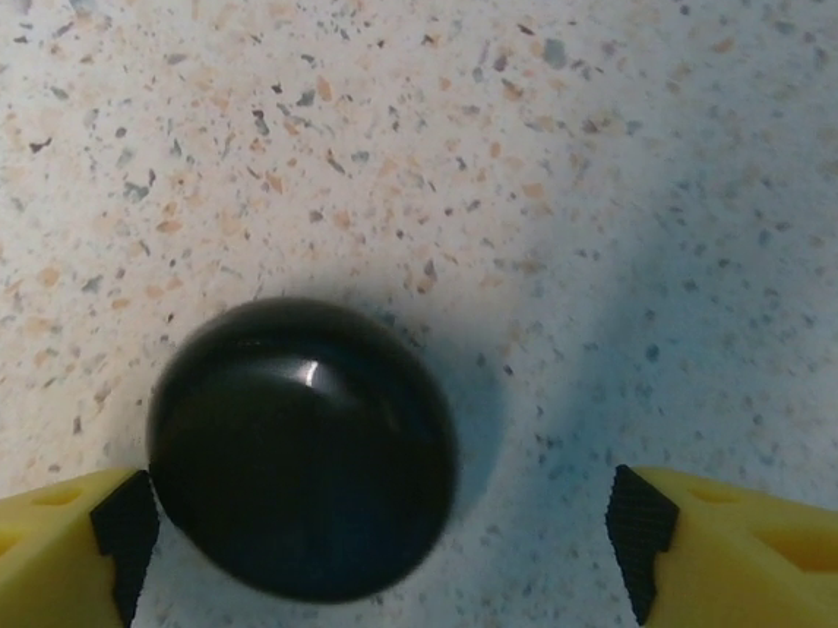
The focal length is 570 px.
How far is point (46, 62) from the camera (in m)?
0.084
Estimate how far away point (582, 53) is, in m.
0.098
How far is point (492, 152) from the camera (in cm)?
10.0
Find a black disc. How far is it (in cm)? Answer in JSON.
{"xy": [303, 463], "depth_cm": 8.9}
